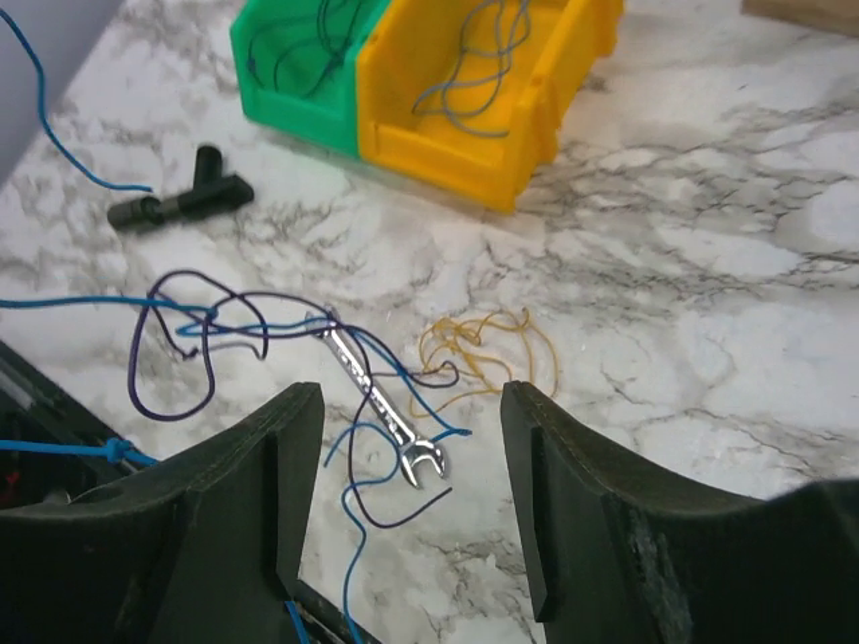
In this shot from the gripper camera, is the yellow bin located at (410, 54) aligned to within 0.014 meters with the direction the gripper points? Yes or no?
No.
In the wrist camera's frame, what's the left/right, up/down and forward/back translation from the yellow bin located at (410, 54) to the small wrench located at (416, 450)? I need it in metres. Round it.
Right by 0.01 meters, down by 0.26 meters, back by 0.03 meters.
